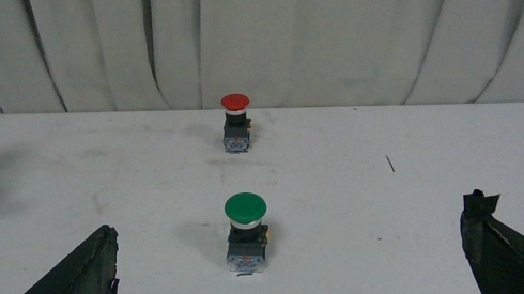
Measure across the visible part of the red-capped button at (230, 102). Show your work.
True size ≈ 3.6 cm
Opposite edges: (221, 102), (248, 102)
Size in the image = 248 − 221 = 27 px
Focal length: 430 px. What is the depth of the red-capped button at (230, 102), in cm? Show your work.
Depth = focal length × true size ÷ size in the image = 430 × 3.6 ÷ 27 = 57.3 cm
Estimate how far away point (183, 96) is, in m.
0.689
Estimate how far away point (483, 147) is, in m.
0.592
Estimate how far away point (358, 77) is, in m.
0.662
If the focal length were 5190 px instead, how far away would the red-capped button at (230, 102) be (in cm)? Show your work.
Depth = focal length × true size ÷ size in the image = 5190 × 3.6 ÷ 27 = 692.0 cm
